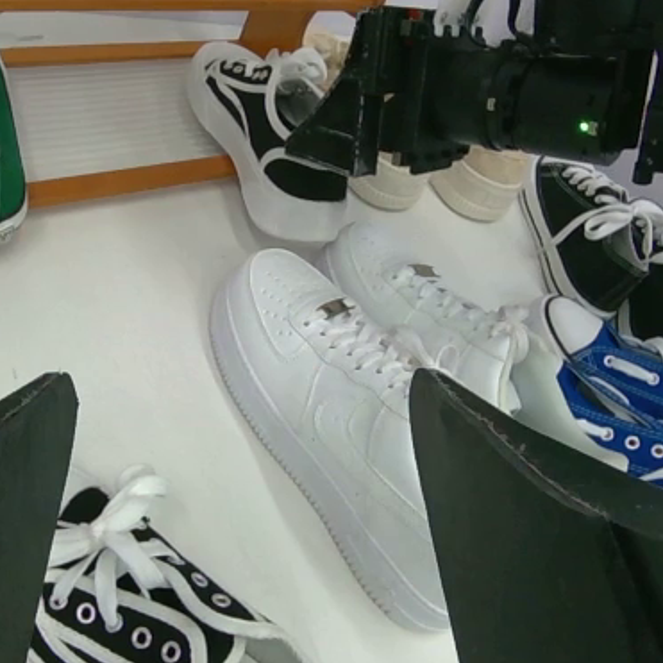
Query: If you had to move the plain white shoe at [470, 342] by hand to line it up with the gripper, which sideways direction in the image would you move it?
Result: left
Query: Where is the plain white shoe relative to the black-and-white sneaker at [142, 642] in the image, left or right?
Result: right
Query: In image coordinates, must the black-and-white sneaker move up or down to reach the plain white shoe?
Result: up
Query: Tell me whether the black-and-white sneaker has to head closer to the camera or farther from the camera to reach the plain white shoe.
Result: farther
